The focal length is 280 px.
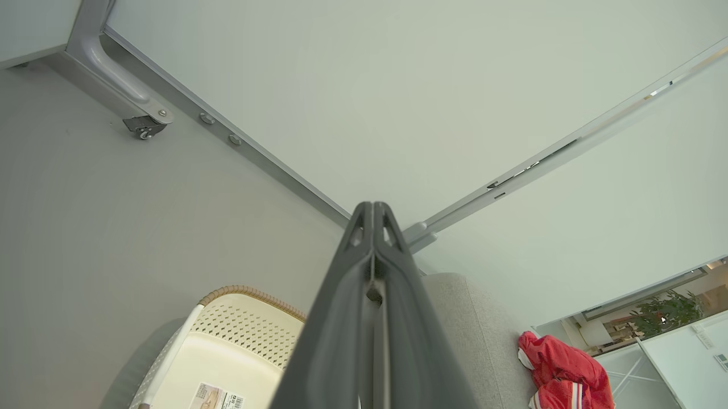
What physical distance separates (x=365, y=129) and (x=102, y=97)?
0.538 m

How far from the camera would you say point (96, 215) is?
43.2 cm

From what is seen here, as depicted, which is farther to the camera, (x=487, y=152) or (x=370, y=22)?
(x=487, y=152)

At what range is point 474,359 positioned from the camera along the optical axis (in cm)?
51.1

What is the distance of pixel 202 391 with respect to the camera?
0.412m

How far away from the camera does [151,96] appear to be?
0.536 metres

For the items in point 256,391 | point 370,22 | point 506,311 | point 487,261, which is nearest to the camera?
point 256,391

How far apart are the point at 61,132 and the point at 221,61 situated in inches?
12.15

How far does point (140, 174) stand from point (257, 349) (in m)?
0.394

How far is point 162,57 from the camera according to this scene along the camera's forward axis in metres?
0.570

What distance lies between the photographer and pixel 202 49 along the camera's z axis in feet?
1.844

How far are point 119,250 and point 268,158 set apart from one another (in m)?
0.380

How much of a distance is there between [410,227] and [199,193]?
0.600 meters

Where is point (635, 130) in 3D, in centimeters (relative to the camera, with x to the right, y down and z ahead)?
(69.0, -17.3, 67.8)

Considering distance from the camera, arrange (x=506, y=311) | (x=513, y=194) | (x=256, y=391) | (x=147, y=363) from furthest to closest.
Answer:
1. (x=513, y=194)
2. (x=506, y=311)
3. (x=256, y=391)
4. (x=147, y=363)

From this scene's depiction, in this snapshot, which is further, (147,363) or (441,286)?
(441,286)

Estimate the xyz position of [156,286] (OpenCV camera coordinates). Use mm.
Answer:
(-340, 146, 448)

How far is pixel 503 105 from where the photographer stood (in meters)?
0.651

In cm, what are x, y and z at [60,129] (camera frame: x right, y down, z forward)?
(-52.1, -11.9, 44.8)

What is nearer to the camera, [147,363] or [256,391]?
[147,363]

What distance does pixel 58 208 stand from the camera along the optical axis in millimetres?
397

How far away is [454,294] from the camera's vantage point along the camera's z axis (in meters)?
0.625

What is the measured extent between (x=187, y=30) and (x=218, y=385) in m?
0.655
